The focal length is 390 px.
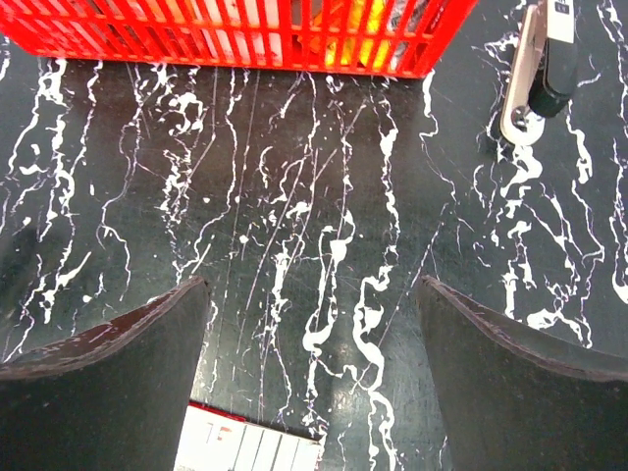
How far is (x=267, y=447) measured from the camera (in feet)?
0.917

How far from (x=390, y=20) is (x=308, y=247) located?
190mm

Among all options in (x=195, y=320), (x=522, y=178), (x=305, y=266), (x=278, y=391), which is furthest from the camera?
(x=522, y=178)

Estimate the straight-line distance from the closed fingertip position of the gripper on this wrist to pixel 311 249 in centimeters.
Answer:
17.4

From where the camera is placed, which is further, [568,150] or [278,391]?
[568,150]

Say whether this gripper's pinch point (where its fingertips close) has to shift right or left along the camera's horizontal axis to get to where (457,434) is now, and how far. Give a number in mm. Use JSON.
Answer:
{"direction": "right", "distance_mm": 41}

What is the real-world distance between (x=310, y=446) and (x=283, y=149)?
0.243 meters

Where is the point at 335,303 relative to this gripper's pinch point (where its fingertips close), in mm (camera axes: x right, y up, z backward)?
(16, -33, -163)

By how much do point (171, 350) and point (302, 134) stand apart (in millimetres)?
272

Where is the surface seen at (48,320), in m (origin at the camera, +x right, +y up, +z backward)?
(-0.218, -0.065, -0.308)

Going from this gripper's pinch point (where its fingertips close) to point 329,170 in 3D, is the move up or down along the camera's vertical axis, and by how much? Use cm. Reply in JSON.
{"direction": "up", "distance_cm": 8.1}

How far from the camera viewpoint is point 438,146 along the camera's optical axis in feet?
1.141

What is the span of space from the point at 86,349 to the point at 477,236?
0.309 meters

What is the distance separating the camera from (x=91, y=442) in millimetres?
72

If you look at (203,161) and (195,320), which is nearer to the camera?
(195,320)

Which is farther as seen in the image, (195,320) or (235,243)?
(235,243)

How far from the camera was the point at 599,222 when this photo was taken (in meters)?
0.331

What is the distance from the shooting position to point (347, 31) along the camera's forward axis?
29.4 centimetres

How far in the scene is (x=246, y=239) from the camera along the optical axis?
0.325 meters

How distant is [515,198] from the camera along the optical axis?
1.101 feet

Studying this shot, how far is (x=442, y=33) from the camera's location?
290 millimetres

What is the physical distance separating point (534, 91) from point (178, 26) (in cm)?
29.1

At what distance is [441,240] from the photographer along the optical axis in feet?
1.069

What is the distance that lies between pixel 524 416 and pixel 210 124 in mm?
341

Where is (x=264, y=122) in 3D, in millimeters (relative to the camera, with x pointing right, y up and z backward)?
(-49, 108, -353)

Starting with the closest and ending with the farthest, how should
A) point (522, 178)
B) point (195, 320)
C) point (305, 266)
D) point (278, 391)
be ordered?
point (195, 320), point (278, 391), point (305, 266), point (522, 178)

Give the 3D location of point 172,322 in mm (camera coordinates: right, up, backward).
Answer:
(-42, -24, -112)
